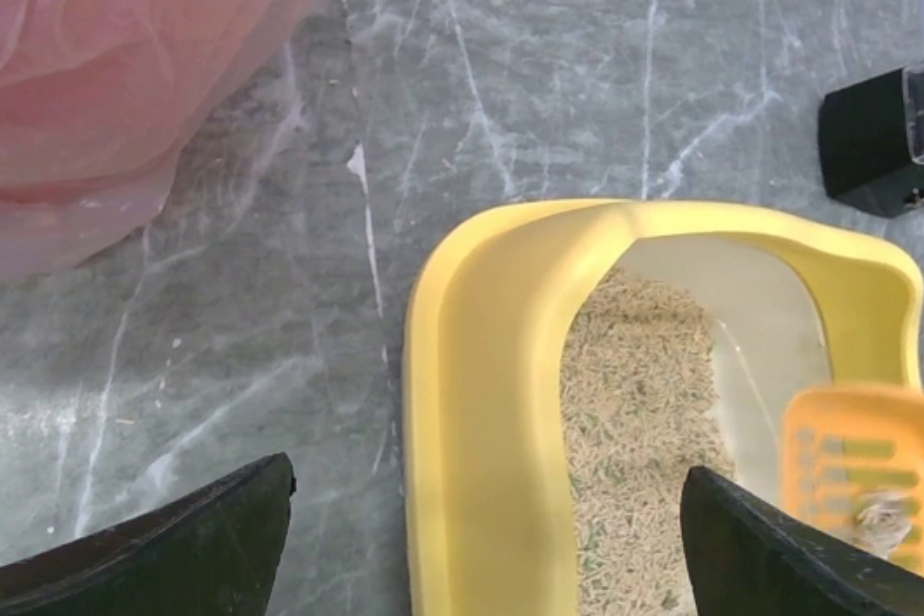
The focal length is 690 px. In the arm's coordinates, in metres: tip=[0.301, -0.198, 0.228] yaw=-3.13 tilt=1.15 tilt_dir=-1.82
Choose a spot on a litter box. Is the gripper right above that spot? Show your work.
Litter box: pixel (811, 304)
Spot straight below the gripper: (282, 502)
Gap right in the image: about 0.270 m
Gap up in the image: about 0.120 m
Image right, in the arm's axes = (cos(yaw), sin(yaw)) = (cos(-3.13), sin(-3.13)) = (-1.000, -0.012)
Image up, in the arm's axes = (-sin(yaw), cos(yaw)) = (0.012, -1.000)
Move = gap right * image right + gap up * image up = 0.270 * (-1.000, -0.012) + 0.120 * (0.012, -1.000) = (-0.269, -0.123) m
New position = tip + move = (0.301, -0.198) + (-0.269, -0.123) = (0.032, -0.321) m
Distance to move = sqrt((-0.269)^2 + (-0.123)^2) = 0.296 m
Lined up (within 0.02 m)? 0.296 >= 0.02, so no
